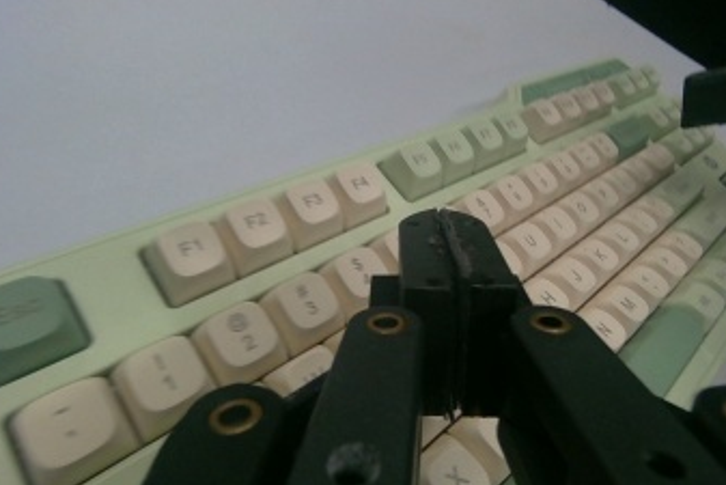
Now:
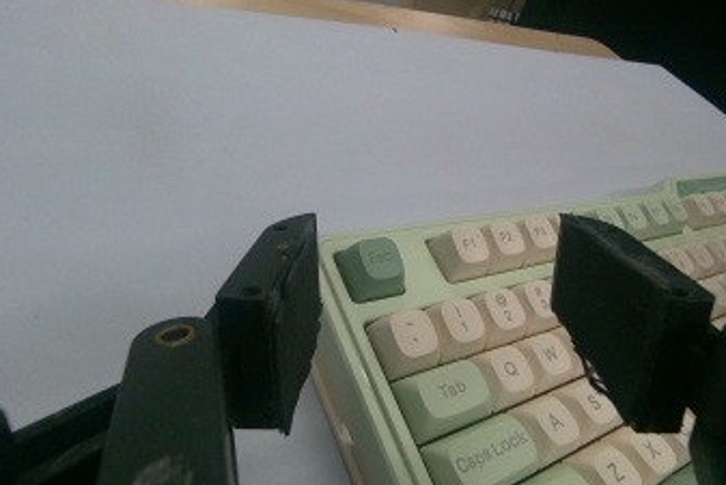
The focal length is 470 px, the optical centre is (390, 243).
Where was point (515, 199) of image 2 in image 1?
[333, 143]
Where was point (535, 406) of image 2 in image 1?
hidden
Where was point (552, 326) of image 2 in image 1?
[330, 332]
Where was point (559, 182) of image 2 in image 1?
[392, 109]
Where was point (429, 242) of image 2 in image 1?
[144, 252]
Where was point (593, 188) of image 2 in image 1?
[436, 109]
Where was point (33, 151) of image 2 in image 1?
out of view
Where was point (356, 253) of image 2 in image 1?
out of view
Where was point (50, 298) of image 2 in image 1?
out of view
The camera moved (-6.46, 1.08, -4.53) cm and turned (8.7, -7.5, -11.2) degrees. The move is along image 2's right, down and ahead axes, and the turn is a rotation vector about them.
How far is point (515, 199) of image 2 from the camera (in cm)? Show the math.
In image 1: (333, 143)
Lens distortion: small
Without the rotation = (333, 143) rotated by (-8.7, 7.5, 11.2) degrees = (408, 213)
Parallax in x = 408 - 515 = -107 px
Pixels from centre = 408 - 390 = 18 px
Depth = (focal length · move right - pixels from centre · move ahead) / parallax = (470 · (-6.46) - 18 · (-4.53)) / (-107) = (-3036.2 - (-81.54)) / (-107) = -2954.66 / (-107) = 27.6 cm
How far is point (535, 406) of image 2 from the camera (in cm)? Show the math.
In image 1: hidden, so can't triangulate
Estimated depth ≈ 14.1 cm
